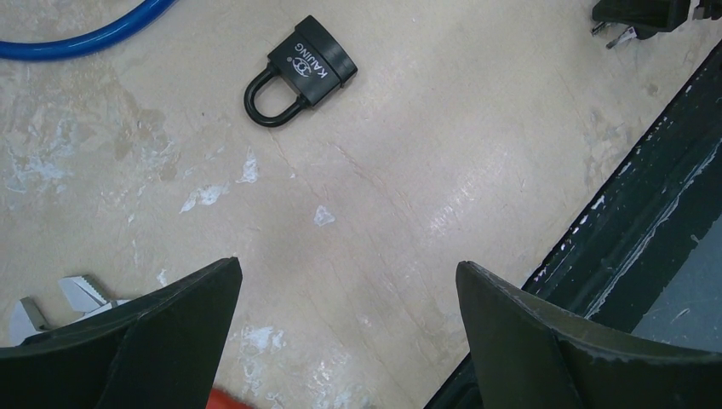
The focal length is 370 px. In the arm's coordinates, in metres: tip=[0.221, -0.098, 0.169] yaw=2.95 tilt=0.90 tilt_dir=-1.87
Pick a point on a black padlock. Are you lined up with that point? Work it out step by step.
Black padlock: pixel (309, 60)
Going straight down, the gripper lands at: (328, 245)
Gap right in the picture ≈ -0.018 m
Gap up in the picture ≈ 0.143 m
Picture right, in the arm's axes = (cos(yaw), sin(yaw)) = (cos(2.95), sin(2.95)) = (-0.982, 0.190)
Picture up, in the arm's axes = (-sin(yaw), cos(yaw)) = (-0.190, -0.982)
Move = gap right × picture right + gap up × picture up = -0.018 × (-0.982, 0.190) + 0.143 × (-0.190, -0.982) = (-0.009, -0.144) m
Target = tip + move = (0.221, -0.098) + (-0.009, -0.144) = (0.212, -0.242) m
Length of the move = √((-0.009)² + (-0.144)²) = 0.144 m
Lined up (within 0.02 m)? 0.144 ≥ 0.02, so no
